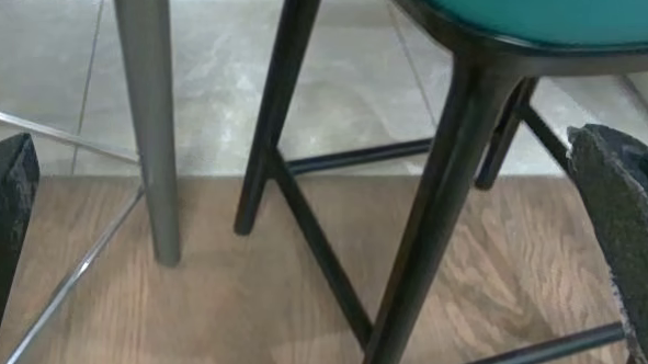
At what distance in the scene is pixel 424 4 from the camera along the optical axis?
0.46 m

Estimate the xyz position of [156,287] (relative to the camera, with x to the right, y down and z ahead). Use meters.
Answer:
(-0.224, 0.142, 0.923)

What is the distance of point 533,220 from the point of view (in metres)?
1.10

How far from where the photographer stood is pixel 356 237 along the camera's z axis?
3.385 ft

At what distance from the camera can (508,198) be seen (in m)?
1.13

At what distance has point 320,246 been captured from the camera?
76.7 cm

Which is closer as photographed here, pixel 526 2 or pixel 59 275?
pixel 526 2

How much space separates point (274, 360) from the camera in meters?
0.87

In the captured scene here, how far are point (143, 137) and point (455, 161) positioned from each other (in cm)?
38.3

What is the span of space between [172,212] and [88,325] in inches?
7.06

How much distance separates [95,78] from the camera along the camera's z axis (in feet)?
3.98

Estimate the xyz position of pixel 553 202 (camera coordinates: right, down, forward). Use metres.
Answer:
(0.351, 0.032, 1.137)

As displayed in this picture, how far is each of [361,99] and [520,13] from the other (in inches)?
33.68

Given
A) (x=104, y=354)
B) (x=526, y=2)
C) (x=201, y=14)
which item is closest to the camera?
(x=526, y=2)

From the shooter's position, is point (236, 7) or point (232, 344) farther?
point (236, 7)

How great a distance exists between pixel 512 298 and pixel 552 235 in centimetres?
14.9

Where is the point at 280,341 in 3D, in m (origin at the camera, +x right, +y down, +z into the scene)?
(-0.058, 0.202, 0.893)

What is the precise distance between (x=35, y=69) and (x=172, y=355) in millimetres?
635

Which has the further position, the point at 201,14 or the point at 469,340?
the point at 201,14

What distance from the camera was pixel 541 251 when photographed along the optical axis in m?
1.06

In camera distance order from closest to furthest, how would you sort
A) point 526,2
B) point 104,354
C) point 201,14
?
point 526,2 < point 104,354 < point 201,14

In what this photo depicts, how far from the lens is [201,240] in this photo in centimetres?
98.8

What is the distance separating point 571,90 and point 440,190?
0.93 m
